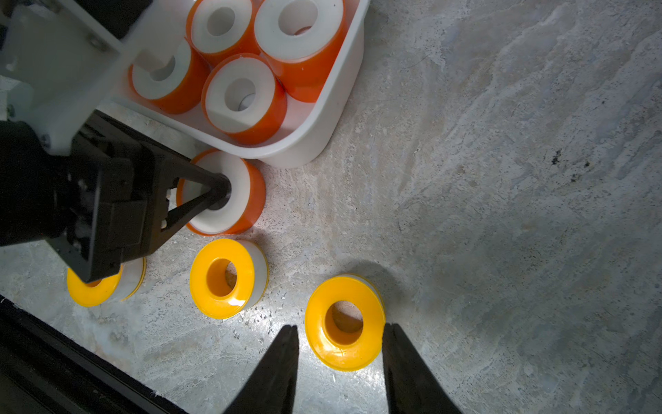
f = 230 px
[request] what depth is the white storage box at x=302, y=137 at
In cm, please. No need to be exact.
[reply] 14
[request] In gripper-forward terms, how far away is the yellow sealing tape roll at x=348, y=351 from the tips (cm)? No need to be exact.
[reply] 4
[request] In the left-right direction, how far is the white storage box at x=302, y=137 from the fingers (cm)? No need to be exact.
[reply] left 2
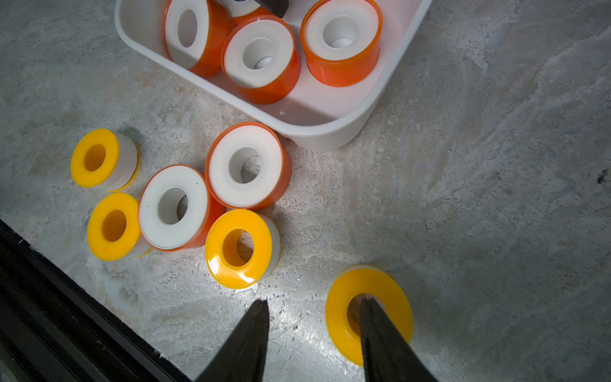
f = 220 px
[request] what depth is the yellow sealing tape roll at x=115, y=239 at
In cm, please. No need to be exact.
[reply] 20
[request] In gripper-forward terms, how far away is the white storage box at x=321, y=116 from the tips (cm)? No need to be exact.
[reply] 14
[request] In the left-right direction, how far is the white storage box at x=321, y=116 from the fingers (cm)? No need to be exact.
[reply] right 1
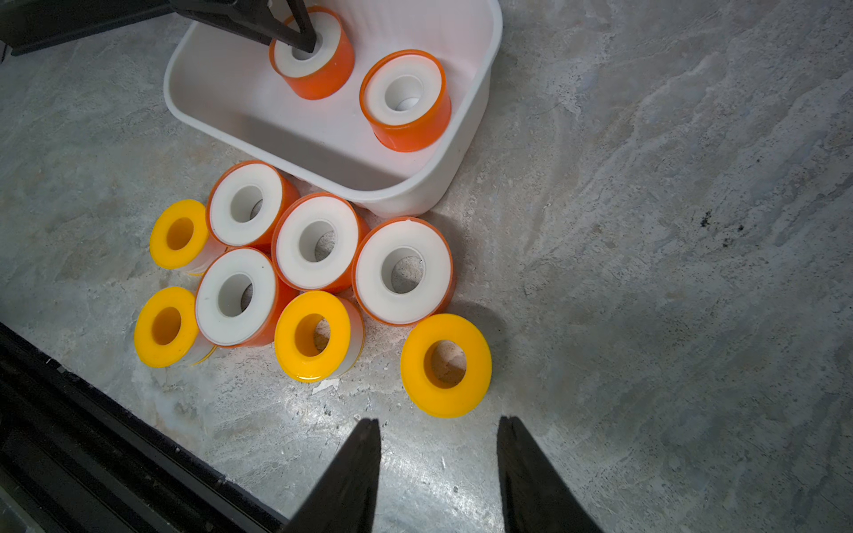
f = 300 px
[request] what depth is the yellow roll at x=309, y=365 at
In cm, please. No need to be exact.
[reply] 20
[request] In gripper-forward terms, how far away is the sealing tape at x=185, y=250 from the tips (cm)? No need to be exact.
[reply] 16
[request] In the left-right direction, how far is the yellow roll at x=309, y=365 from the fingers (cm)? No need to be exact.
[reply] left 8
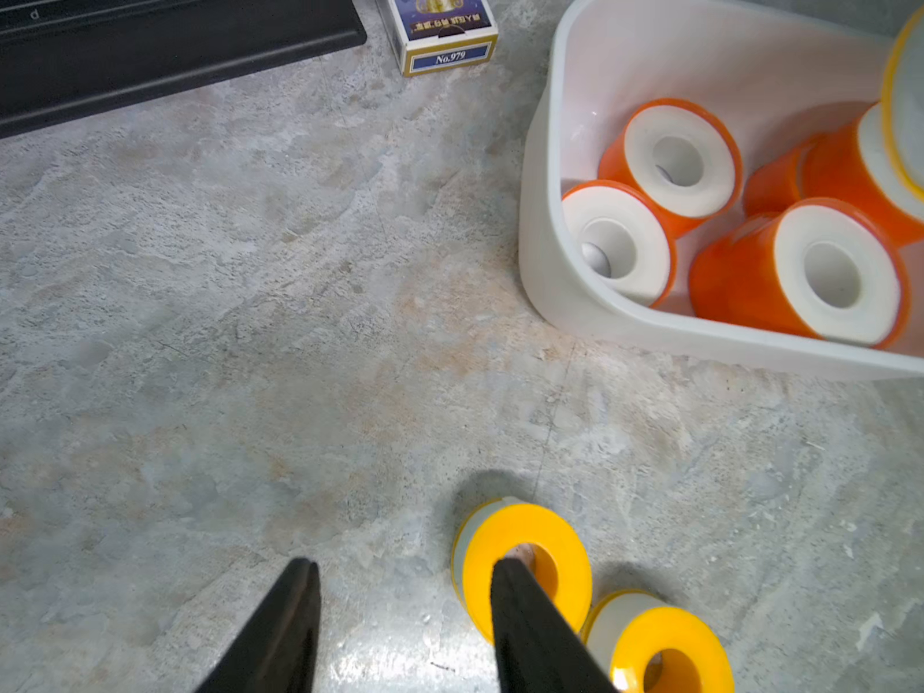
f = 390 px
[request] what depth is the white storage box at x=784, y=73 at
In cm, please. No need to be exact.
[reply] 21
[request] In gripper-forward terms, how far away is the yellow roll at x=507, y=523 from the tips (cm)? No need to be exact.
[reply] 6
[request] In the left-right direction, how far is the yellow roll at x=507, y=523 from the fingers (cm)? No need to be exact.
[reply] right 5
